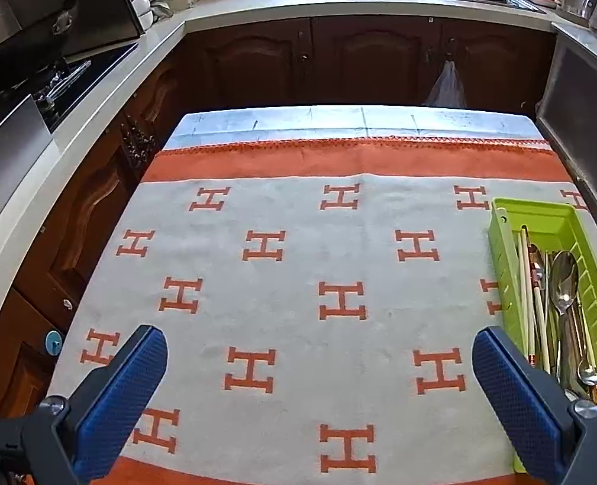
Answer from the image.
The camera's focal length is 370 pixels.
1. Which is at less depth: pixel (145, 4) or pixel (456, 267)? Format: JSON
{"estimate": "pixel (456, 267)"}
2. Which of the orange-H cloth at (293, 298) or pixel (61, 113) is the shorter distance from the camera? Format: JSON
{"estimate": "orange-H cloth at (293, 298)"}
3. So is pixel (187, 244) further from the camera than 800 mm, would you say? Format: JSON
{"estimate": false}
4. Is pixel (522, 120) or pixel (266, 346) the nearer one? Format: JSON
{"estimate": "pixel (266, 346)"}
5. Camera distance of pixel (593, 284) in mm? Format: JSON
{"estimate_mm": 294}
